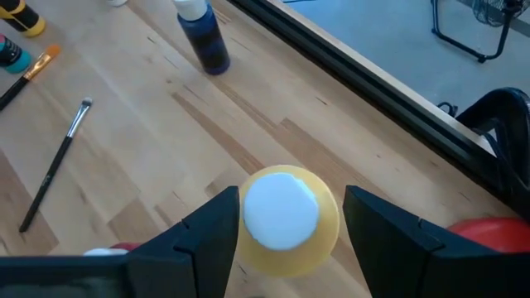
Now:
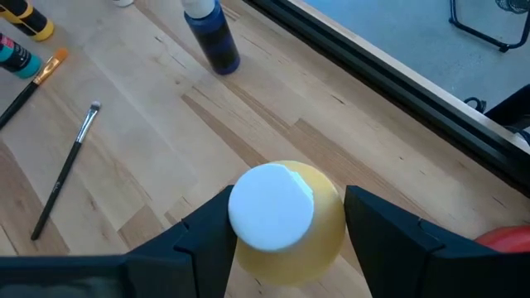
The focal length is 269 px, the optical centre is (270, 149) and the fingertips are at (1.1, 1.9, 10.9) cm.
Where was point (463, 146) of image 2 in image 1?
[435, 147]
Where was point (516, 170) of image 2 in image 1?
[480, 169]
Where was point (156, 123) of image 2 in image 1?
[147, 120]
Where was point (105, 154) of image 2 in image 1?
[96, 149]
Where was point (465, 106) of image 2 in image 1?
[437, 110]
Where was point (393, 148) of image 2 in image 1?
[372, 147]
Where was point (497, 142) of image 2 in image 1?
[465, 144]
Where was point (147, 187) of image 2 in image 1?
[137, 180]
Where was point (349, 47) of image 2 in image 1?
[333, 53]
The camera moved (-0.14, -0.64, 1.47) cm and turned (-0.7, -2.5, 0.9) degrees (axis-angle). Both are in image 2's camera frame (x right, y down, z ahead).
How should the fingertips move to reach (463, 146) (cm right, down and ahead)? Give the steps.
Same point in image 1: (435, 147)
Lens distortion: small, but the point shifts too little to triangulate reliably
Depth by eye ≈ 24.3 cm
Right of the camera ≈ 17.7 cm
Down from the camera ≈ -0.2 cm
Offset = (right, down, depth) - fingertips = (17.7, -0.2, 24.3) - (1.1, 1.9, 10.9) = (16.6, -2.1, 13.4) cm
If I closed now, would that point be between the fingertips? no
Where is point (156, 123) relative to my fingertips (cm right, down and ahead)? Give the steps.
Same point in image 1: (147, 120)
Lens distortion: small
Without the rotation = (147, 120) rotated by (0.7, 2.5, -0.9) degrees = (160, 119)
Parallax in x = 160 - 156 = 4 px, too small to triangulate
Depth by eye ≈ 29.5 cm
Right of the camera = (x - centre x) * depth / focal length = (156 - 270) * 29.5 / 269 = -12.5 cm
Down from the camera = (y - centre y) * depth / focal length = (123 - 149) * 29.5 / 269 = -2.9 cm
Offset = (right, down, depth) - fingertips = (-12.5, -2.9, 29.5) - (1.1, 1.9, 10.9) = (-13.6, -4.8, 18.6) cm
If I closed now, would that point be between the fingertips? no
